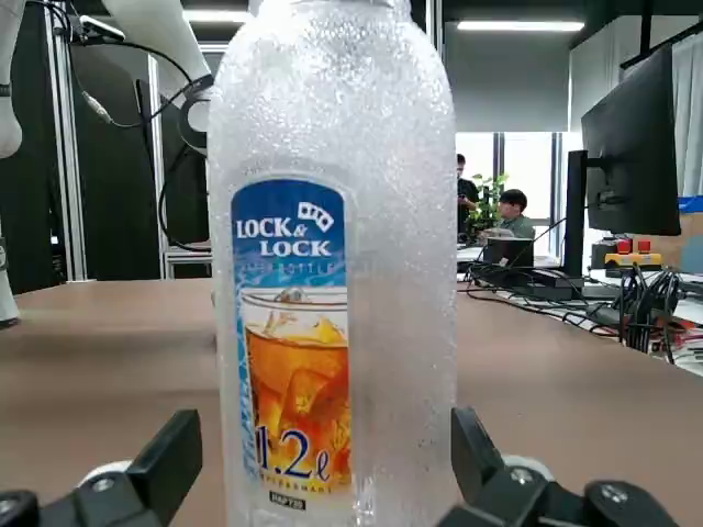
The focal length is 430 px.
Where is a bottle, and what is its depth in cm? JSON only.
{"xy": [331, 132], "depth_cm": 11.9}
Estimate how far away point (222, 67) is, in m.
0.13
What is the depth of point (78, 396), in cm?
41.2
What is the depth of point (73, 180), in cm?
131.9
